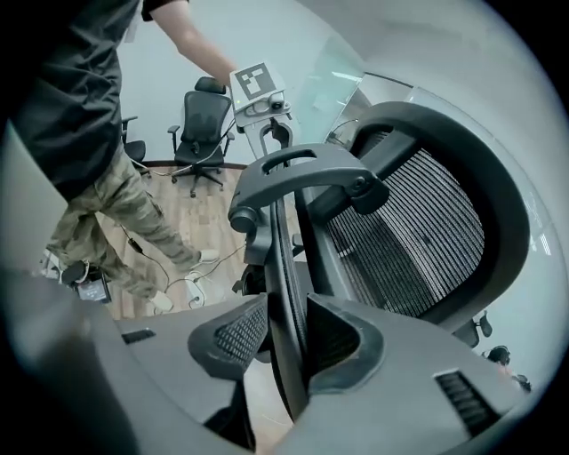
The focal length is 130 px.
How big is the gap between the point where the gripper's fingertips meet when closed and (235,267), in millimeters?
1084

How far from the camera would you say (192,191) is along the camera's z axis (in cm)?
126.6

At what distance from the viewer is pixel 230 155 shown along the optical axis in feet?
5.735

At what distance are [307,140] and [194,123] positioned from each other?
168.5 centimetres

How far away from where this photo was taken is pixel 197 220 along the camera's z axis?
3.838 ft

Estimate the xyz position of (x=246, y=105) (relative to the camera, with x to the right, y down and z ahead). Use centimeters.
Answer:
(-5.7, -17.7, 14.9)

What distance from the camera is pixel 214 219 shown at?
4.130 ft

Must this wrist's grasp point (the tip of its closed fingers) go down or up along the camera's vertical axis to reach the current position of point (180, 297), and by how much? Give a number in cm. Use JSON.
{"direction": "down", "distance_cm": 43.7}

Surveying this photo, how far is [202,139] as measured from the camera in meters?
1.241

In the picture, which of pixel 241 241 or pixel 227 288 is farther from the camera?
pixel 241 241

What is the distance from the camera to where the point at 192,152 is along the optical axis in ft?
3.610

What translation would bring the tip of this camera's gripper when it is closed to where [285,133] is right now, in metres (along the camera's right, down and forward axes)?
(0.006, -0.217, 0.098)

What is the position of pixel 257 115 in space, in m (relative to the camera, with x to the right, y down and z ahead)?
(-0.044, -0.170, 0.164)

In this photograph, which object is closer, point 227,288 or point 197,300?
point 197,300

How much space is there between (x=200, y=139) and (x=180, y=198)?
72.8cm

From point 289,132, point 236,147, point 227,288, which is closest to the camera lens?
point 289,132

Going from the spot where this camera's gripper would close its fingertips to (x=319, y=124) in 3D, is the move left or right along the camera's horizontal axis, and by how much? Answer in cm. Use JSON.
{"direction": "right", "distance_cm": 54.4}

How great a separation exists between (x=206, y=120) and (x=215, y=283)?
1.668 meters

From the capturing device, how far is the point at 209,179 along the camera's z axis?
61.93 inches

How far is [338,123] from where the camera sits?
6.254 ft

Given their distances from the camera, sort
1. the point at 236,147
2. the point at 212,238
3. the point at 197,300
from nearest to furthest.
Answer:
the point at 197,300 < the point at 212,238 < the point at 236,147

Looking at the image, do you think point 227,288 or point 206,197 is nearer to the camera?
point 227,288

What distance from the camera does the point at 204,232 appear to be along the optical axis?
1.134 meters

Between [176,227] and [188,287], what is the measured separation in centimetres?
56.9

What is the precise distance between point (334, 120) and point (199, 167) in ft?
7.235

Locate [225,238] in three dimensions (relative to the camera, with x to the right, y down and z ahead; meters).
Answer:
(-0.572, 0.099, 1.188)

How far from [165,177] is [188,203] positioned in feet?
1.974
